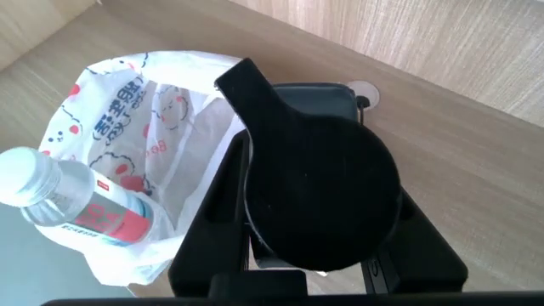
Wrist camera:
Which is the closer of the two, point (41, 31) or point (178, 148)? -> Point (178, 148)
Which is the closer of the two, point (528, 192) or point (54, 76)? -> Point (528, 192)
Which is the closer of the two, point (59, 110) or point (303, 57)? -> Point (59, 110)
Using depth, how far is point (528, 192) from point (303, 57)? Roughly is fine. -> About 14 inches
